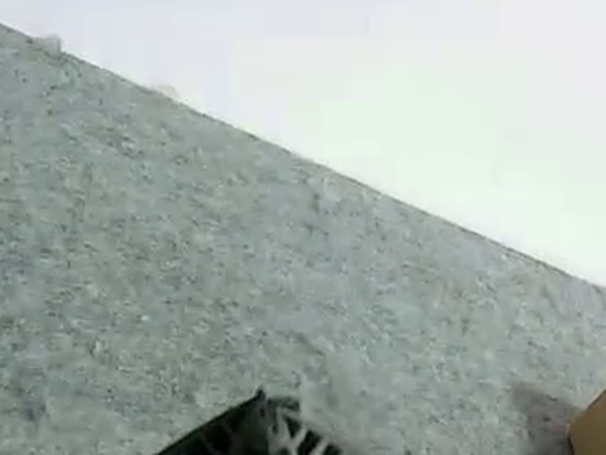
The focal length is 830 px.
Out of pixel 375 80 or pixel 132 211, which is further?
pixel 375 80

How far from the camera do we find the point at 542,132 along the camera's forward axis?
1.601ft

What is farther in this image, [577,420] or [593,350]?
[593,350]

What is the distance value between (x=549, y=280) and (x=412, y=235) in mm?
105

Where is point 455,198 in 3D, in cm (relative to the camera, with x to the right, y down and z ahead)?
(9.2, -1.7, 50.9)

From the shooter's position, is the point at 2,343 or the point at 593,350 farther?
the point at 593,350

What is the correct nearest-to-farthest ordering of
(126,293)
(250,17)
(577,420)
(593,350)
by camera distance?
(126,293)
(577,420)
(250,17)
(593,350)

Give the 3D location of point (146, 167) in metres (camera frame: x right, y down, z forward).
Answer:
(-0.073, -0.028, 0.393)

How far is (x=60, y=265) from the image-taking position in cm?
31.2

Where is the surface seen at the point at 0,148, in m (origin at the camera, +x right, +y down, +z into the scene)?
(-0.125, -0.032, 0.349)

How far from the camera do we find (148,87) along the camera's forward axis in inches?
17.87

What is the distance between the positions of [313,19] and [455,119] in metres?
0.100

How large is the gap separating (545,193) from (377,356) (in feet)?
0.655

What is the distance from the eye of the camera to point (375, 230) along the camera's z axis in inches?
17.96

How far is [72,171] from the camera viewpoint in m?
0.362

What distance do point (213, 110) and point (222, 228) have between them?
10.3 centimetres

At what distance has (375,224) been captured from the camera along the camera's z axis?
462 millimetres

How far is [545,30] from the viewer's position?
0.454m

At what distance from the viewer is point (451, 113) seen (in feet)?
1.565

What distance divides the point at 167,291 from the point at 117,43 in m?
0.168

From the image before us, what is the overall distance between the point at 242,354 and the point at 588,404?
203 millimetres

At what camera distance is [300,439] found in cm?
11.6

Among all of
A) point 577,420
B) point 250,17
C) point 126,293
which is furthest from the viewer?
point 250,17
